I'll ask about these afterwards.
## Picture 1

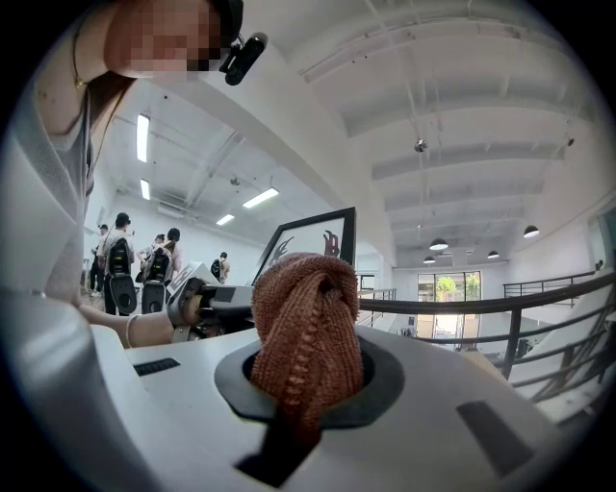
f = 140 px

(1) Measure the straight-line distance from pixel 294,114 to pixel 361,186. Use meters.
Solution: I get 1.87 metres.
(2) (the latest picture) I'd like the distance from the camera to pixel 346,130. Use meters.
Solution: 2.24 metres.
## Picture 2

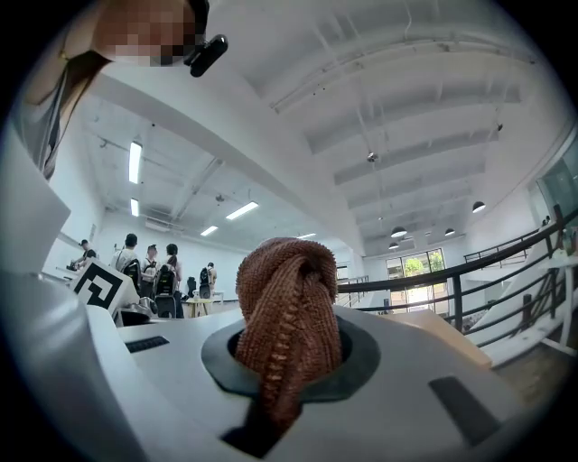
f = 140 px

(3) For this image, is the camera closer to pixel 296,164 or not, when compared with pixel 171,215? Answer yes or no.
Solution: yes
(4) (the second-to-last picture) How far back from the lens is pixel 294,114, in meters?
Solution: I'd say 1.19 metres.
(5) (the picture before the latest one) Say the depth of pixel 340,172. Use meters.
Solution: Close to 1.92 metres.
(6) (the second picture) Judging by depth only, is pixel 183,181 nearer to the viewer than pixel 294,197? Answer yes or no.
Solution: no
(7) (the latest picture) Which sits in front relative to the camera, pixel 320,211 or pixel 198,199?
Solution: I'd say pixel 320,211.
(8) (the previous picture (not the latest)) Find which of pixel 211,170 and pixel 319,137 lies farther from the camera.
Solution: That would be pixel 211,170.
